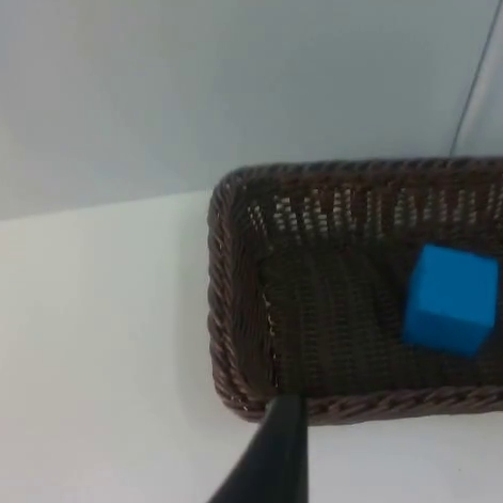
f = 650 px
**Question:** I'd like to know the width of the blue cube. I need it in centimeters. A rough figure will do.
**Answer:** Approximately 6 cm

